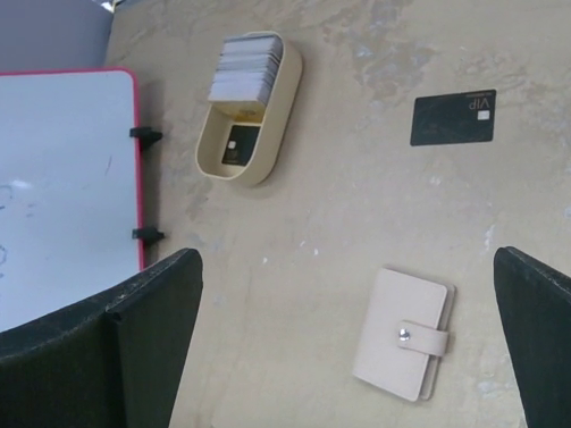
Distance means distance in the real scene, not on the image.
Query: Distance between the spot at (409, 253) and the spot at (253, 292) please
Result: 20cm
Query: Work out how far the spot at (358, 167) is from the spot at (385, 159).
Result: 3cm
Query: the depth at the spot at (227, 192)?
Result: 64cm
